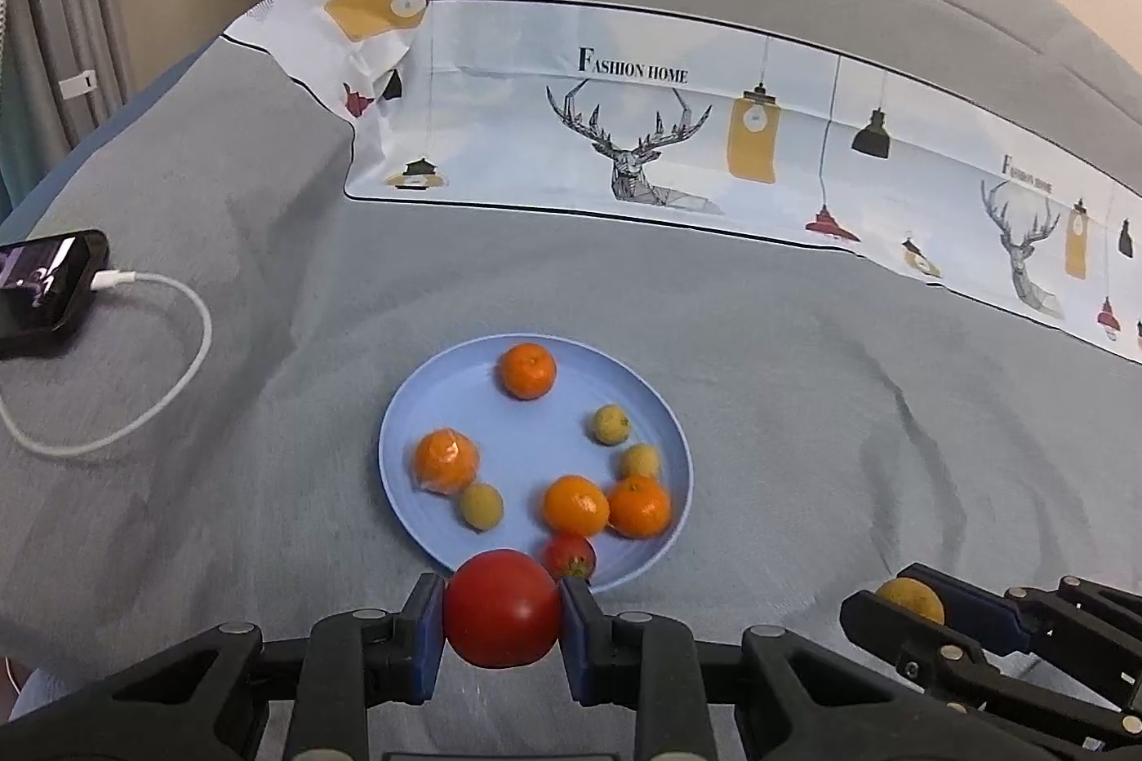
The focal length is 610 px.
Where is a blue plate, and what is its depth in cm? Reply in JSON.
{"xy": [529, 444], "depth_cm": 40.1}
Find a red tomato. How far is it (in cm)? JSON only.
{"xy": [502, 617], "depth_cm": 13.1}
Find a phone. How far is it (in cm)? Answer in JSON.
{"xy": [12, 300], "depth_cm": 21.2}
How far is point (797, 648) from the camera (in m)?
0.09
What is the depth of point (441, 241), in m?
0.53
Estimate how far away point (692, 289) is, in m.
0.52
